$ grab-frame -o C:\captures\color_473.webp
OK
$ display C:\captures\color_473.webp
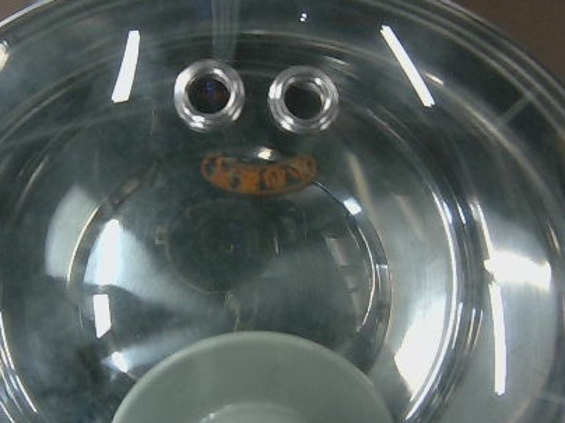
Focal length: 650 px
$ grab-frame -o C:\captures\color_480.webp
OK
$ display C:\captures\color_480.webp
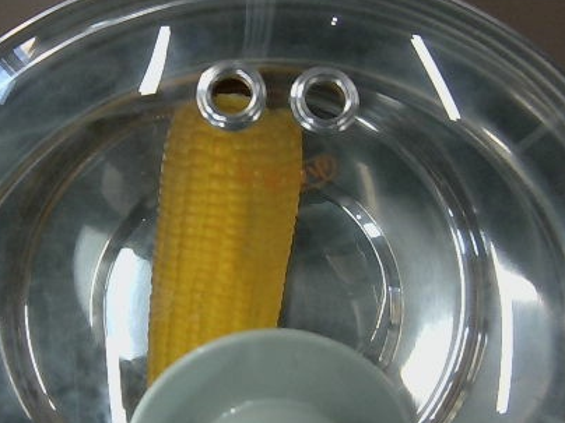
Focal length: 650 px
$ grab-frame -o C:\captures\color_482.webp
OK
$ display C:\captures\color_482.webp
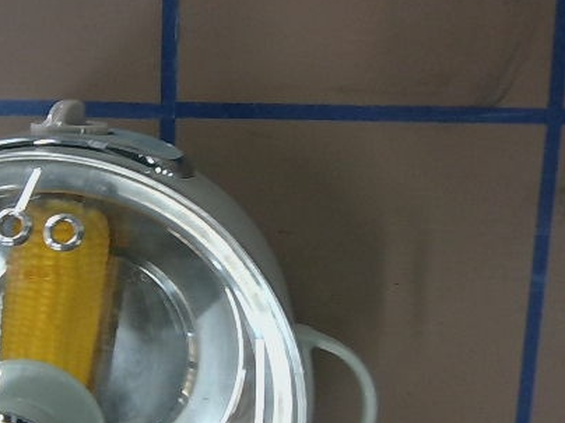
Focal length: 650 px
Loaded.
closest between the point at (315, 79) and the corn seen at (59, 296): The corn seen at (59, 296).
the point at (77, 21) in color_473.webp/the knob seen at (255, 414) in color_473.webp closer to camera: The knob seen at (255, 414) in color_473.webp.
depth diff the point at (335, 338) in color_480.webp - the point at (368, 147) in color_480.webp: 4.0 cm.
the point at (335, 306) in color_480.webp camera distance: 29.1 cm.
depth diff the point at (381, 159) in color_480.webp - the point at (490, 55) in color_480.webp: 7.6 cm.
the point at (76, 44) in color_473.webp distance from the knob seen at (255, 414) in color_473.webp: 10.1 cm.
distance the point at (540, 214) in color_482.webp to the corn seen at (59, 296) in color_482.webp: 30.1 cm.
